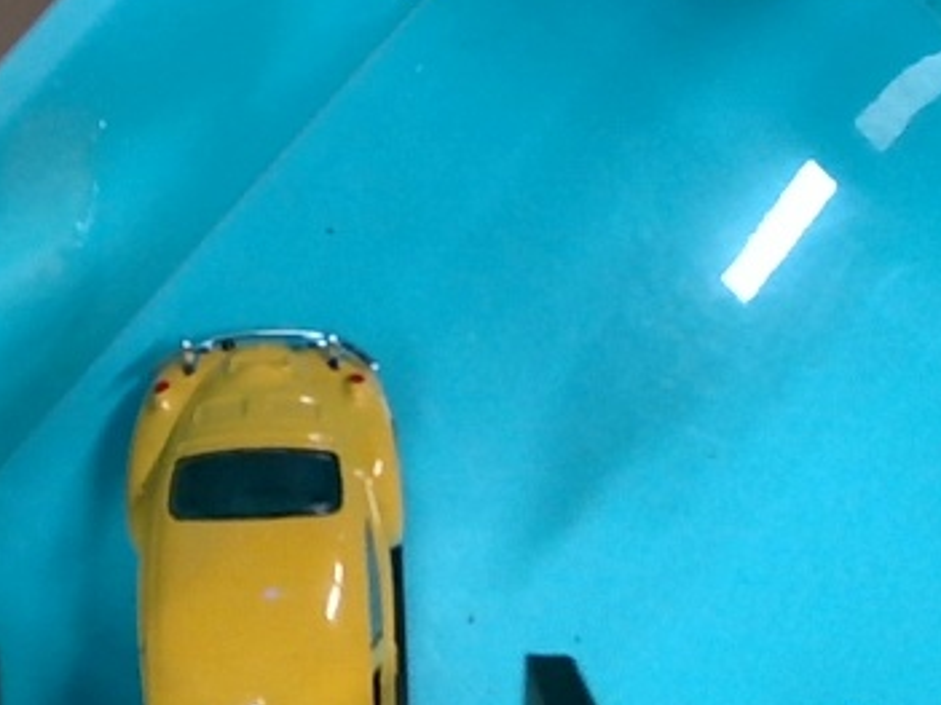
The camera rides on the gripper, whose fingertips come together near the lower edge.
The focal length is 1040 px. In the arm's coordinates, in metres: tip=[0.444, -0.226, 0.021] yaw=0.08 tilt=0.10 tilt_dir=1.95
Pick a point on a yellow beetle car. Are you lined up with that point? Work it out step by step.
Yellow beetle car: pixel (272, 577)
Going straight down, the gripper lands at: (267, 690)
Gap right in the image ≈ 0.002 m
Gap up in the image ≈ 0.021 m
Image right, in the arm's axes = (cos(yaw), sin(yaw)) = (cos(0.08), sin(0.08)) = (0.997, 0.080)
Image up, in the arm's axes = (-sin(yaw), cos(yaw)) = (-0.080, 0.997)
Move = gap right × image right + gap up × image up = 0.002 × (0.997, 0.080) + 0.021 × (-0.080, 0.997) = (0.000, 0.021) m
Goal = tip + move = (0.444, -0.226) + (0.000, 0.021) = (0.444, -0.205) m
Length of the move = √(0.000² + 0.021²) = 0.021 m
Lined up (within 0.02 m)? 0.021 ≥ 0.02, so no
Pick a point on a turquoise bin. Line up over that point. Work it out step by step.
Turquoise bin: pixel (760, 524)
Going straight down, the gripper lands at: (267, 690)
Gap right in the image ≈ 0.089 m
Gap up in the image ≈ 0.020 m
Image right, in the arm's axes = (cos(yaw), sin(yaw)) = (cos(0.08), sin(0.08)) = (0.997, 0.080)
Image up, in the arm's axes = (-sin(yaw), cos(yaw)) = (-0.080, 0.997)
Move = gap right × image right + gap up × image up = 0.089 × (0.997, 0.080) + 0.020 × (-0.080, 0.997) = (0.087, 0.027) m
Goal = tip + move = (0.444, -0.226) + (0.087, 0.027) = (0.531, -0.199) m
Length of the move = √(0.087² + 0.027²) = 0.091 m
Lined up to begin with (within 0.02 m)? 0.091 ≥ 0.02, so no
